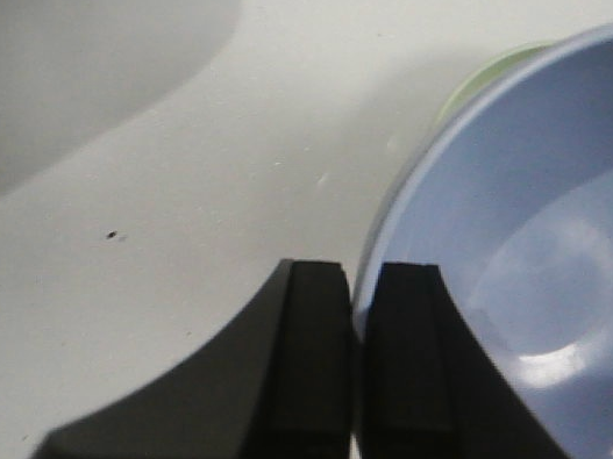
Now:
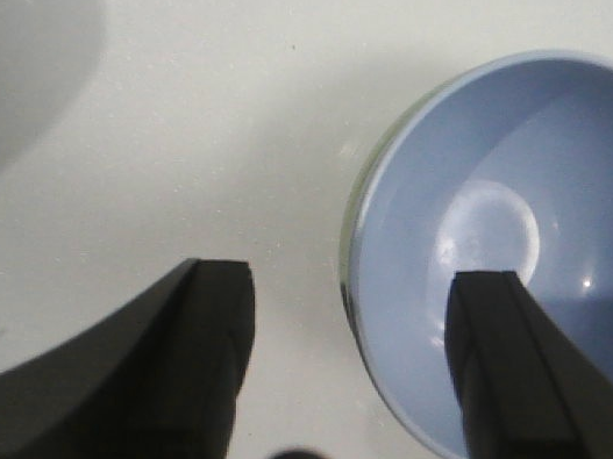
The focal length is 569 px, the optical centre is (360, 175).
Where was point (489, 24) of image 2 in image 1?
[532, 29]
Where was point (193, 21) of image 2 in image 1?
[313, 7]
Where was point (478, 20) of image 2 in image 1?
[524, 25]
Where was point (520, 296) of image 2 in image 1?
on the gripper
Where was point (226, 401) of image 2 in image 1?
on the gripper
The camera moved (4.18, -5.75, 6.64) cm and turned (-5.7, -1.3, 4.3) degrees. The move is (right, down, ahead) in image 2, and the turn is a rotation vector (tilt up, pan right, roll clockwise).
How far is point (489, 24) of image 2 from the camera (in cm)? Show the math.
Match in image 1: (532, 29)
Lens distortion: small
Corrected for the turn = (532, 29) rotated by (5.7, 1.3, -4.3) degrees = (538, -48)
Shift in y = -48 - 24 = -72 px
Pixels from centre = -48 - 175 = -223 px
Depth = (focal length × move down - pixels from centre × move ahead) / shift = (569 × (-5.75) - (-223) × 6.64) / (-72) = (-3271.75 - (-1480.72)) / (-72) = -1791.03 / (-72) = 24.9 cm
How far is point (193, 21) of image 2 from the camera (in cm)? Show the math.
Match in image 1: (313, 7)
Lens distortion: small
Corrected for the turn = (313, 7) rotated by (5.7, 1.3, -4.3) degrees = (310, -52)
Shift in x = 310 - 193 = 117 px
Pixels from centre = 310 - 360 = -50 px
Depth = (focal length × move right - pixels from centre × move ahead) / shift = (569 × 4.18 - (-50) × 6.64) / 117 = (2378.42 - (-332)) / 117 = 2710.42 / 117 = 23.2 cm
